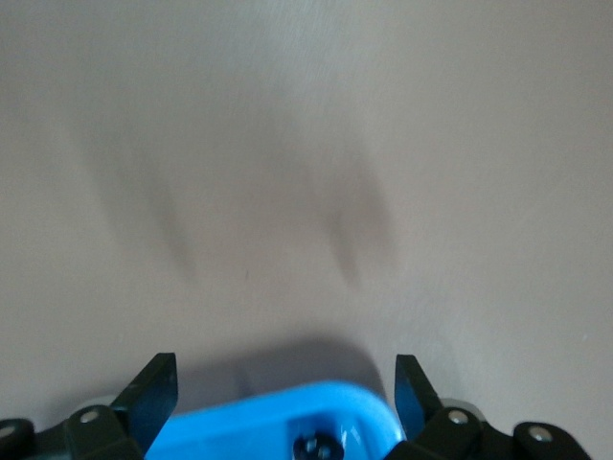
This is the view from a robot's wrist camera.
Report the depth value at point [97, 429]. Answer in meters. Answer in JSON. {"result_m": 0.098}
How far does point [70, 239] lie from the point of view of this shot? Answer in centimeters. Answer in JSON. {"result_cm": 22.2}
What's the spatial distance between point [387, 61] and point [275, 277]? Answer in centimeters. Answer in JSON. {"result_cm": 13.4}
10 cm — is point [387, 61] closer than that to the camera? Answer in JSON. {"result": false}
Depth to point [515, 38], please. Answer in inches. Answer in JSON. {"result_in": 7.5}
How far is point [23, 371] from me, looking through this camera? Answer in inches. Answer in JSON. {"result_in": 9.3}
